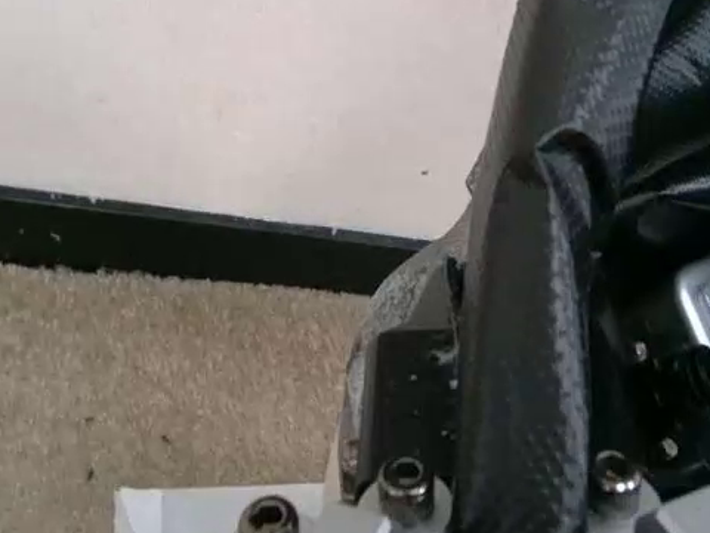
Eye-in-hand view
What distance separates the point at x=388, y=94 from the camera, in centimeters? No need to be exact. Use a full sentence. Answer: Seen from the camera, the point at x=388, y=94 lies at a depth of 57 centimetres.
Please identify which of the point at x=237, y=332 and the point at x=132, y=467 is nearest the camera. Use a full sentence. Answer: Between the point at x=132, y=467 and the point at x=237, y=332, the nearer to the camera turns out to be the point at x=132, y=467.
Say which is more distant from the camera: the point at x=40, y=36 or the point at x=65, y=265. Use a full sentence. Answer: Between the point at x=40, y=36 and the point at x=65, y=265, the one lying at greater depth is the point at x=65, y=265.
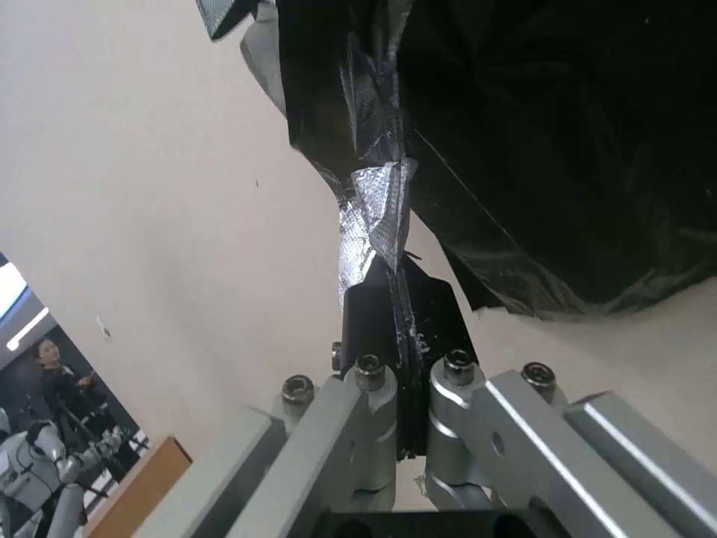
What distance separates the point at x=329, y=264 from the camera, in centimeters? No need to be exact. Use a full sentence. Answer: Seen from the camera, the point at x=329, y=264 lies at a depth of 50 centimetres.
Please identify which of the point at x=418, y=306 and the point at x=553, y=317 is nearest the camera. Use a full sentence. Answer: Between the point at x=553, y=317 and the point at x=418, y=306, the nearer to the camera turns out to be the point at x=418, y=306.
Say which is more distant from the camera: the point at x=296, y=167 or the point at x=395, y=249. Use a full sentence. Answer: Between the point at x=296, y=167 and the point at x=395, y=249, the one lying at greater depth is the point at x=296, y=167.
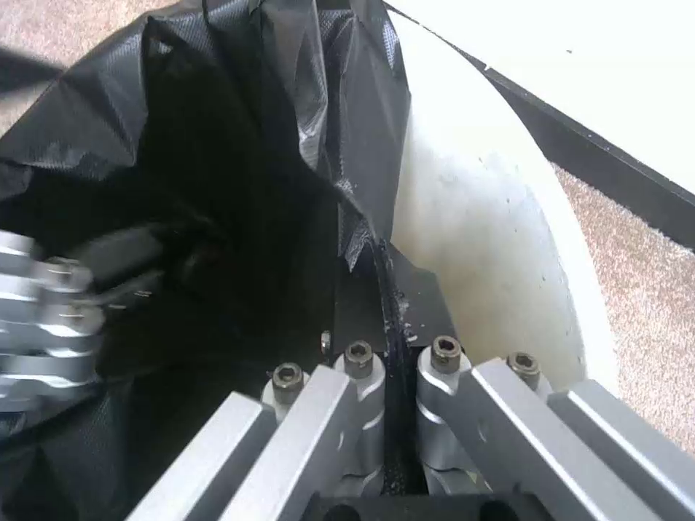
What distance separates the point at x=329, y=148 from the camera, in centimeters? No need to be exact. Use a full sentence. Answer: Seen from the camera, the point at x=329, y=148 lies at a depth of 12 centimetres.
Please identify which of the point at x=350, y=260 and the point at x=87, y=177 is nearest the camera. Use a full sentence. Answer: Between the point at x=87, y=177 and the point at x=350, y=260, the nearer to the camera turns out to be the point at x=350, y=260.
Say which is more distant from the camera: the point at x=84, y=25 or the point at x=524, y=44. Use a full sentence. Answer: Between the point at x=84, y=25 and the point at x=524, y=44, the one lying at greater depth is the point at x=84, y=25.
